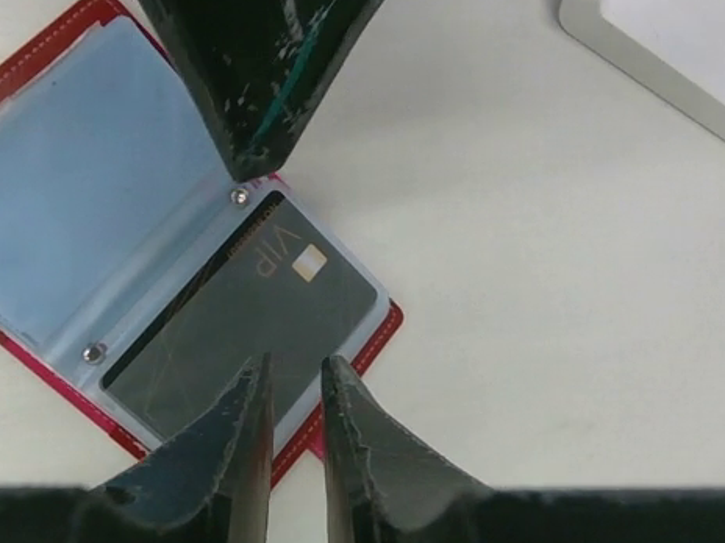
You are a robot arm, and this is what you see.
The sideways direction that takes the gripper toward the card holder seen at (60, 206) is left.
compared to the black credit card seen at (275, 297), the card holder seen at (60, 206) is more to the left in this shot.
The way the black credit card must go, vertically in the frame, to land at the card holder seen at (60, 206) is up.
